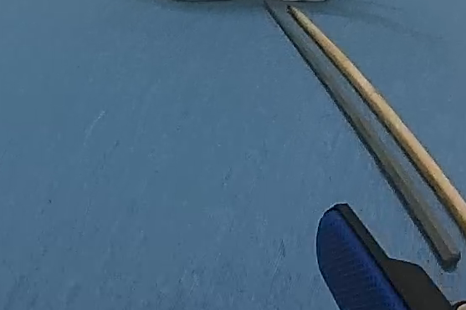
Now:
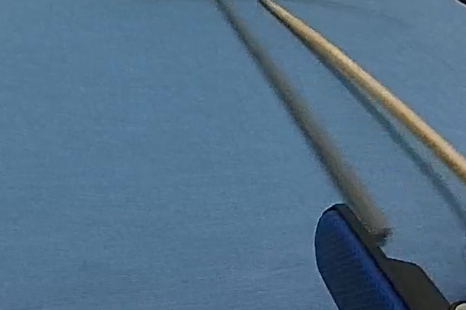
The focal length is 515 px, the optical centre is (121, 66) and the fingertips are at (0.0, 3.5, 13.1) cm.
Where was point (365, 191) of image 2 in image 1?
[427, 216]
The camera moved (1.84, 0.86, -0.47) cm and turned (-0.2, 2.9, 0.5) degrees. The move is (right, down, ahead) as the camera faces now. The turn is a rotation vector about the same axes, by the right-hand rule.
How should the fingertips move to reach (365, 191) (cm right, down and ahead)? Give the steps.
In image 1: (427, 216)
Lens distortion: too large to triangulate
Depth by eye ~ 18.6 cm
Right of the camera ~ 9.8 cm
Down from the camera ~ 5.0 cm
From the fingertips = (right, down, depth) - fingertips = (9.8, 5.0, 18.6) - (0.0, 3.5, 13.1) = (9.8, 1.5, 5.5) cm
Between the fingers? no
